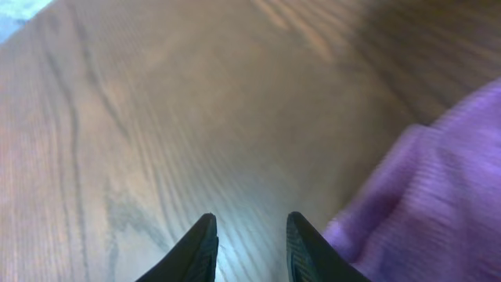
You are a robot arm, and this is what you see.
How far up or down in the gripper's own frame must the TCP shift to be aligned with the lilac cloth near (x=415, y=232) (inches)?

1.2 down

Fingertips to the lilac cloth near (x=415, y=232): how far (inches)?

3.9

